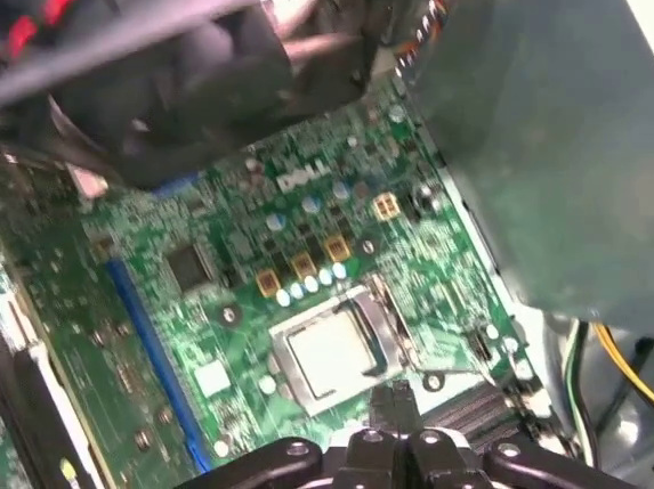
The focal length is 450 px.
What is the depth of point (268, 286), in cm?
21.5
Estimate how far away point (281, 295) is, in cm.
21.4
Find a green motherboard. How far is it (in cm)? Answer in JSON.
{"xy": [308, 272], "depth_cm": 21.6}
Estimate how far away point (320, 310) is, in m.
0.220
